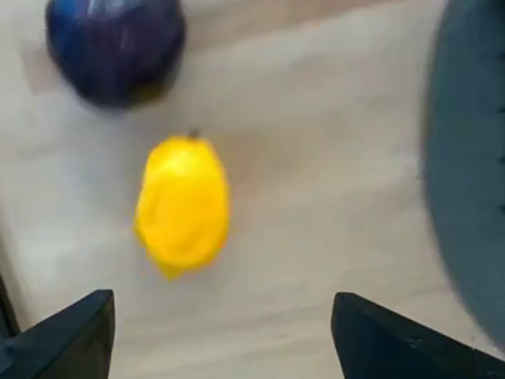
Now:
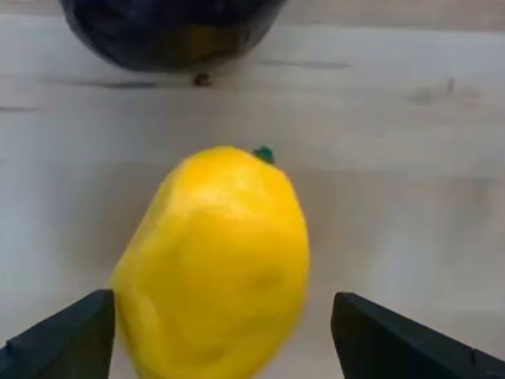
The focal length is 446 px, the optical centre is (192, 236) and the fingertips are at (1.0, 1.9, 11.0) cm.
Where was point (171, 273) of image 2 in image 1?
[156, 210]
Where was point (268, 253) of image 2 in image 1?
[202, 188]
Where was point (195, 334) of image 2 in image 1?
[182, 238]
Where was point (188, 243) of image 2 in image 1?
[163, 196]
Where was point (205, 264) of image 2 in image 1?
[170, 201]
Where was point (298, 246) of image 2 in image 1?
[218, 181]
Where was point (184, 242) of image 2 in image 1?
[161, 195]
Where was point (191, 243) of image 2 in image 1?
[164, 195]
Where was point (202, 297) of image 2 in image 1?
[178, 219]
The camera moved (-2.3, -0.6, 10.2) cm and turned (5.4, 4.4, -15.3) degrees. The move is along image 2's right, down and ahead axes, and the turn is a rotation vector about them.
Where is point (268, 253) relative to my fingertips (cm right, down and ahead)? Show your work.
Same point in image 1: (202, 188)
Lens distortion: small
Corrected for the turn = (202, 188) rotated by (-5.4, -4.4, 15.3) degrees = (175, 230)
Shift in x = 175 - 268 = -93 px
Pixels from centre = 175 - 192 = -17 px
Depth = (focal length * move right - pixels from centre * move ahead) / shift = (446 * (-2.3) - (-17) * 10.2) / (-93) = (-1025.8 - (-173.4)) / (-93) = -852.4 / (-93) = 9.2 cm
Right of the camera = (x - centre x) * depth / focal length = (268 - 192) * 9.2 / 446 = 1.6 cm
Down from the camera = (y - centre y) * depth / focal length = (253 - 236) * 9.2 / 446 = 0.4 cm
From the fingertips = (right, down, depth) - fingertips = (1.6, 0.4, 9.2) - (1.0, 1.9, 11.0) = (0.6, -1.5, -1.8) cm
Between the fingers? no
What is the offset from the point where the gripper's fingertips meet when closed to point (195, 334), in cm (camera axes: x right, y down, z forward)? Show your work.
Same point in image 1: (182, 238)
Lens distortion: small
Corrected for the turn = (182, 238) rotated by (-5.4, -4.4, 15.3) degrees = (142, 272)
Shift in y = 272 - 334 = -62 px
Pixels from centre = 272 - 236 = 36 px
Depth = (focal length * move down - pixels from centre * move ahead) / shift = (446 * (-0.6) - 36 * 10.2) / (-62) = (-267.6 - 367.2) / (-62) = -634.8 / (-62) = 10.2 cm
Right of the camera = (x - centre x) * depth / focal length = (195 - 192) * 10.2 / 446 = 0.1 cm
Down from the camera = (y - centre y) * depth / focal length = (334 - 236) * 10.2 / 446 = 2.2 cm
From the fingertips = (right, down, depth) - fingertips = (0.1, 2.2, 10.2) - (1.0, 1.9, 11.0) = (-0.9, 0.3, -0.8) cm
Between the fingers? yes
